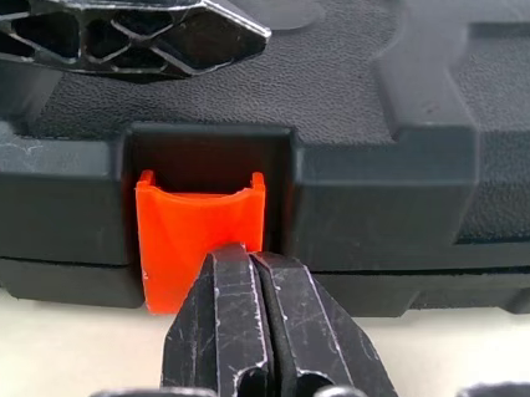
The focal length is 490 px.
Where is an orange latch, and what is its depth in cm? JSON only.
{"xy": [179, 225], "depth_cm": 10.1}
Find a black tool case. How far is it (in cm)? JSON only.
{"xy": [423, 113], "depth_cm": 10.6}
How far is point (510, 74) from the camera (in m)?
0.12
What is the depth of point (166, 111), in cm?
10.8
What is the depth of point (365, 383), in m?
0.06
